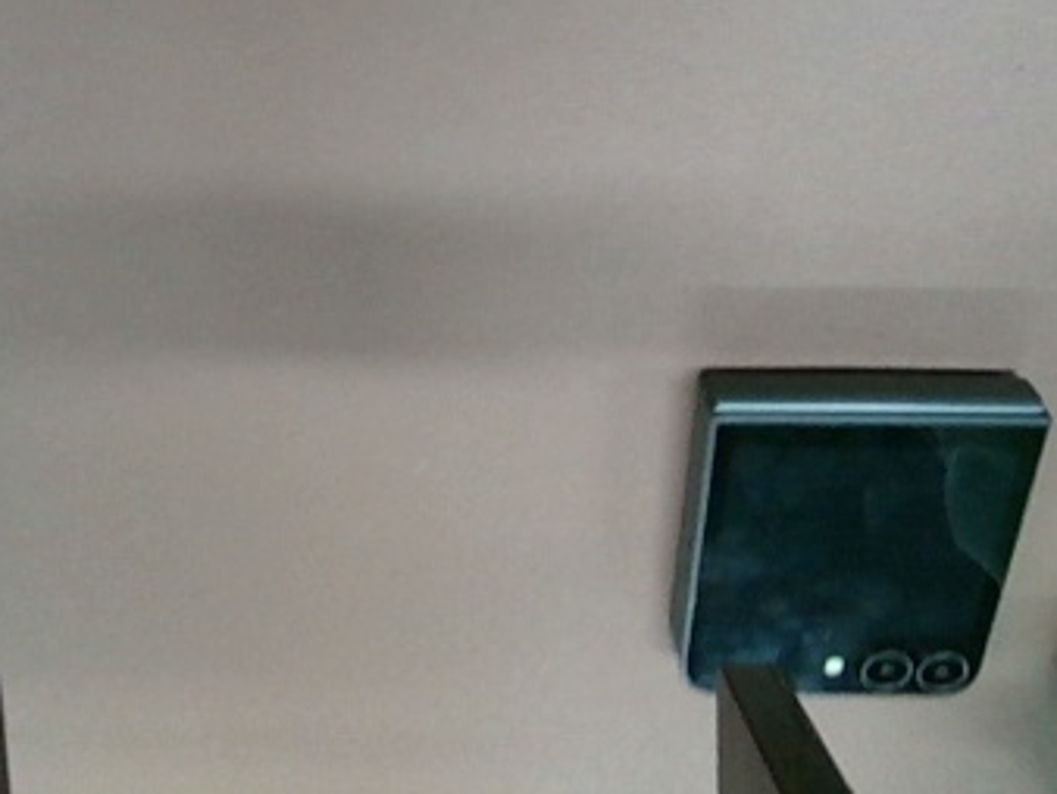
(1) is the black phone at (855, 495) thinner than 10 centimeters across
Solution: Yep.
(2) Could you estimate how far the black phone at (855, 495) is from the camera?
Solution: Estimated at 26.4 centimeters.
